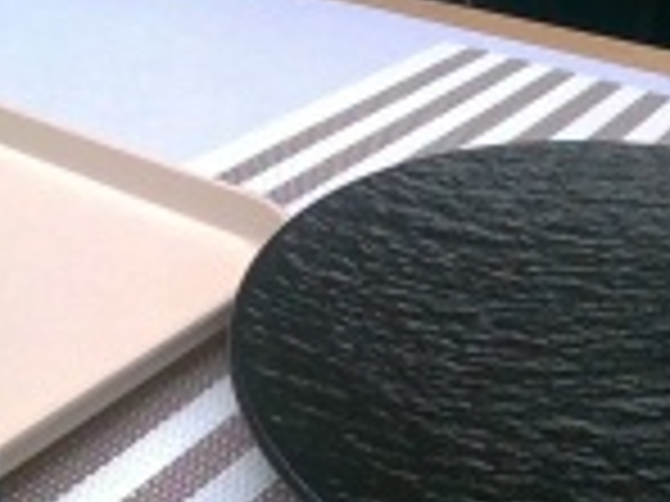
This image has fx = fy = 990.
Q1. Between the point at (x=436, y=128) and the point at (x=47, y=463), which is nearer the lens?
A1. point at (x=47, y=463)

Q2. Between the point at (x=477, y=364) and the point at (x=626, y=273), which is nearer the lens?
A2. point at (x=477, y=364)

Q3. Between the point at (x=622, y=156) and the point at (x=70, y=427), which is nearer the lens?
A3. point at (x=70, y=427)

